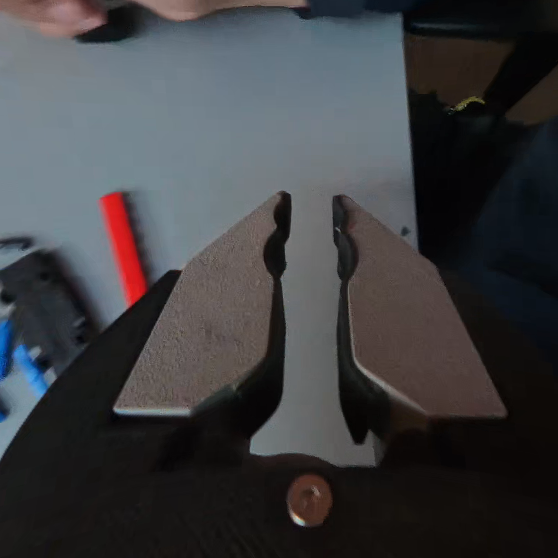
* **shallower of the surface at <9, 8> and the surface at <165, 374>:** the surface at <165, 374>
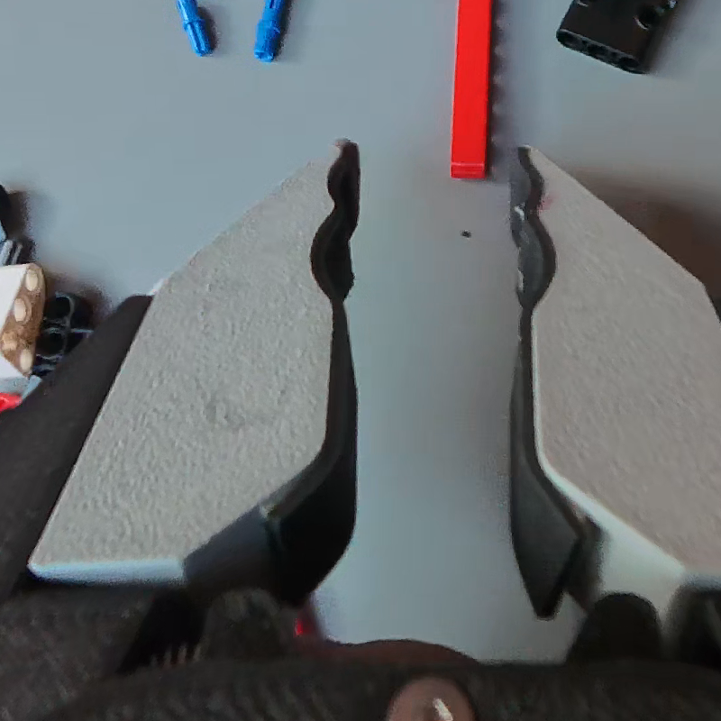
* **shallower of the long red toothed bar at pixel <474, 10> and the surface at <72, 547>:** the surface at <72, 547>
